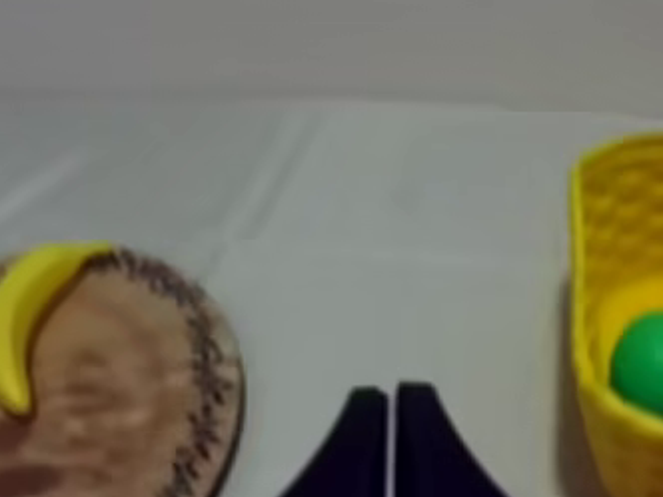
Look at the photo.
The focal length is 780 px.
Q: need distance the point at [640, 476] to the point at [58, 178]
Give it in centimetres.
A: 53.7 centimetres.
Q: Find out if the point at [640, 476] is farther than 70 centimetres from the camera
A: Nope.
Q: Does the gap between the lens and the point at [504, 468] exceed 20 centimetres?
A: Yep.
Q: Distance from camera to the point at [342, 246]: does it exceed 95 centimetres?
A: Nope.
